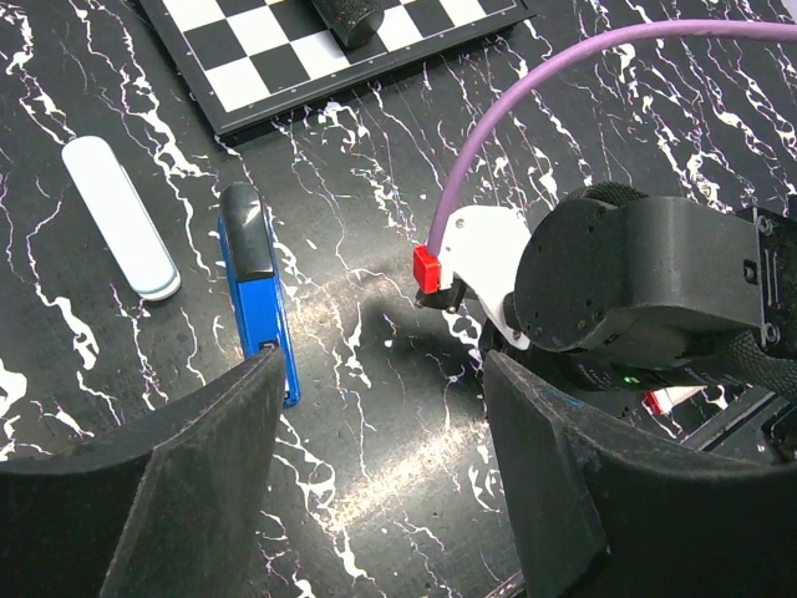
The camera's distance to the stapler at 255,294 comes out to 0.308 metres.
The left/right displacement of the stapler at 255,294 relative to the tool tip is 0.083 metres to the left.
